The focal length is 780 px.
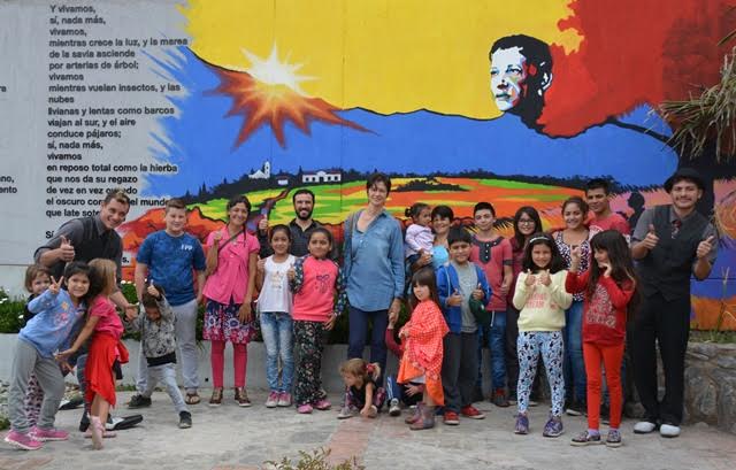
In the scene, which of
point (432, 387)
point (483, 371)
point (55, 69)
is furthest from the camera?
point (55, 69)

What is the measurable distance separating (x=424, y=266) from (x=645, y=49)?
3303mm

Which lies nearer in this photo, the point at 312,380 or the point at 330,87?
the point at 312,380

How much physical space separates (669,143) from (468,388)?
3272 millimetres

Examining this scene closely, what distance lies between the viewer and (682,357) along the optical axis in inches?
233

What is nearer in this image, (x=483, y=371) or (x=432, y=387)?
(x=432, y=387)

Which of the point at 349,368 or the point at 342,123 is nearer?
the point at 349,368

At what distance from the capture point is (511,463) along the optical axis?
5023 mm

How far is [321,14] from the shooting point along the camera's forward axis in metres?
8.10

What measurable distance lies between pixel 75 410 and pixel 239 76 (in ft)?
12.2

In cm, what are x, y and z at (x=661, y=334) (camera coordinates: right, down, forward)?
(224, 76, 597)

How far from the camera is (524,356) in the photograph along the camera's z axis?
5910 millimetres

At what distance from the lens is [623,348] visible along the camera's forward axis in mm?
5848

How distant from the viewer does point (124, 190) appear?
8.37 m

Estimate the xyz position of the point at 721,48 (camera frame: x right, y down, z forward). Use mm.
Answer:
(3429, -1806, 7590)

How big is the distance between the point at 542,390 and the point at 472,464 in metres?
2.10

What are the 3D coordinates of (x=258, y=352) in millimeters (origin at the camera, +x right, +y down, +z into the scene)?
(-1027, 1096, 7316)

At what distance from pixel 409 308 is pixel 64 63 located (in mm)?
4735

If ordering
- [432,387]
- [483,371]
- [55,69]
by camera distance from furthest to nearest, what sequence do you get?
[55,69] → [483,371] → [432,387]

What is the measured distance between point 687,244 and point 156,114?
5415 millimetres

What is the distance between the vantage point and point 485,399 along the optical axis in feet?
22.9

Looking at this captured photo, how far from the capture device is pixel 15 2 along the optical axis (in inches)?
334

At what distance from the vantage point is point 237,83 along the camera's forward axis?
820 centimetres
